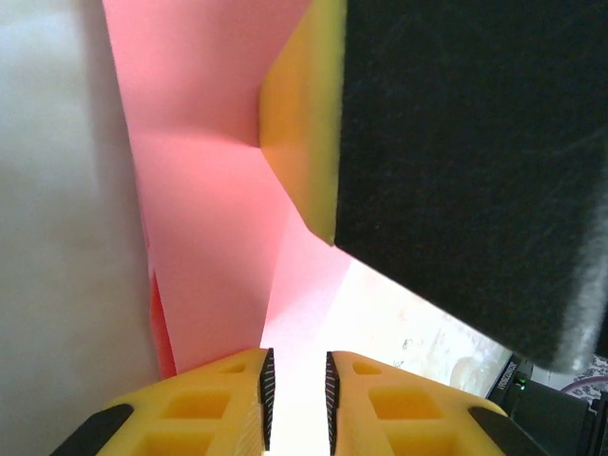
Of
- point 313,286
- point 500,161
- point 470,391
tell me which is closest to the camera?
point 500,161

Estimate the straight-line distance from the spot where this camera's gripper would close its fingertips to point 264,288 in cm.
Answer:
2.3

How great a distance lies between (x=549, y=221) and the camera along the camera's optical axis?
0.041m

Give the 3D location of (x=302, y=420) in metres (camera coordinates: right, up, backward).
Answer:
(0.002, -0.066, -0.129)

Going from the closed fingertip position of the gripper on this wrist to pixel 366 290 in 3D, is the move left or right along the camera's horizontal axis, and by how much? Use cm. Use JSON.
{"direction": "right", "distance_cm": 2.6}

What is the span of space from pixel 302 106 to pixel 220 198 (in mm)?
39

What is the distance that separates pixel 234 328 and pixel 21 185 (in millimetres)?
58

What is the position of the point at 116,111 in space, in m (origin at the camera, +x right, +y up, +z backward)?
(-0.034, 0.022, -0.069)

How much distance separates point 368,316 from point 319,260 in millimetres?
43

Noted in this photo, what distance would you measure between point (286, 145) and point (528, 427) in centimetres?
38.3

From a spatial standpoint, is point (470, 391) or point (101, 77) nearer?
point (101, 77)

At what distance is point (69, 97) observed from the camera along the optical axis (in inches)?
2.49

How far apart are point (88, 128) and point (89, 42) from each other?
1.5 cm

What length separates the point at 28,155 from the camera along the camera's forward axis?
6.0 cm

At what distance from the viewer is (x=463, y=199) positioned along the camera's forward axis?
45 mm

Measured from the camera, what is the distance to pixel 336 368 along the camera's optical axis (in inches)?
3.18

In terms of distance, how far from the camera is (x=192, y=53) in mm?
77

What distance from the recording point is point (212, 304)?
0.092 meters

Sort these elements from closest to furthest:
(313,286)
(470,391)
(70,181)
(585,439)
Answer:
(70,181) < (313,286) < (470,391) < (585,439)

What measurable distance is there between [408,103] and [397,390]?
53 millimetres

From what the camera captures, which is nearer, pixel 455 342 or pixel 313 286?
pixel 313 286

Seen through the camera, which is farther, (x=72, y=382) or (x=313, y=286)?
(x=313, y=286)

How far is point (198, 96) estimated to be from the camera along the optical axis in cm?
7.9

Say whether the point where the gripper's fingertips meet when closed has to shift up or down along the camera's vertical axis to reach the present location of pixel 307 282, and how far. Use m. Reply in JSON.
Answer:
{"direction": "up", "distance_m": 0.018}

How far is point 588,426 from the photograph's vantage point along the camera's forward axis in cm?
31.5

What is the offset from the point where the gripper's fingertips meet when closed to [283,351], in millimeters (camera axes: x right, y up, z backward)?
(-5, -3, -22)

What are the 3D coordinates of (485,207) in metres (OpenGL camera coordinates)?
(0.022, 0.003, -0.044)
